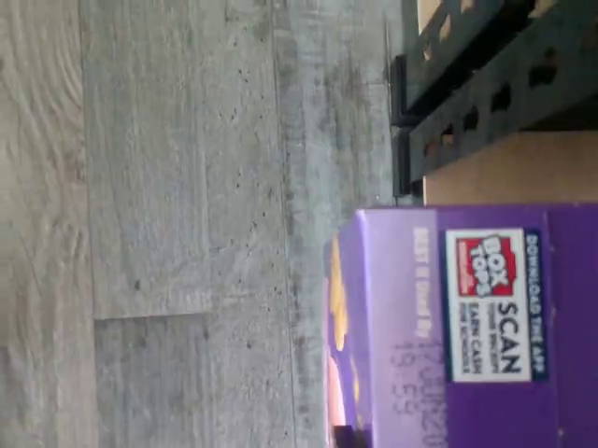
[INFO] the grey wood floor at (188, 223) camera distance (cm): 41.9
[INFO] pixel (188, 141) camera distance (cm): 42.1
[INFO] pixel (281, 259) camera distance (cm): 42.3
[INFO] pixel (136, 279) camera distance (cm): 41.5
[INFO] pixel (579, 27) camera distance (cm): 16.9
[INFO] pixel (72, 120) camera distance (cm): 41.6
